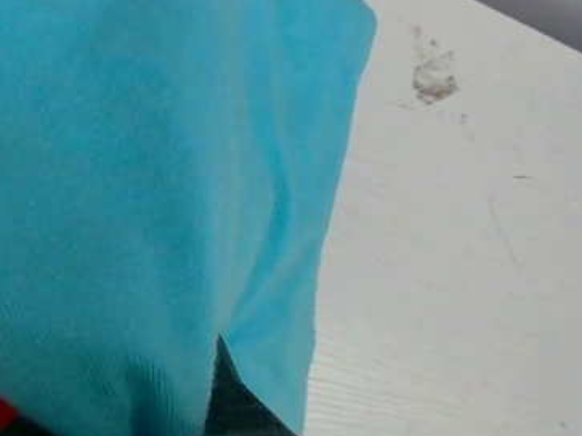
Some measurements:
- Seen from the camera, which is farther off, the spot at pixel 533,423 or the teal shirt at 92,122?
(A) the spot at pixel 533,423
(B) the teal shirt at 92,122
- (A)
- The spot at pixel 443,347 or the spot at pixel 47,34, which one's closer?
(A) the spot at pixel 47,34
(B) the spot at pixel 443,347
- (A)
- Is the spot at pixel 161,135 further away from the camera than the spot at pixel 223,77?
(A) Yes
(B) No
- (B)
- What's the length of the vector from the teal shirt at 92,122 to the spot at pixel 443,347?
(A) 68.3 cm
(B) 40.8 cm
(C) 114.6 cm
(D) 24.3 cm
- (D)
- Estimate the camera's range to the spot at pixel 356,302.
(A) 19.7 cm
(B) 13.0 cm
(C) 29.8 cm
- (C)
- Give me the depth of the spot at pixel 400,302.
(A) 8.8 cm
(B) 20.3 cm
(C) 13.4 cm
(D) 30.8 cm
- (D)
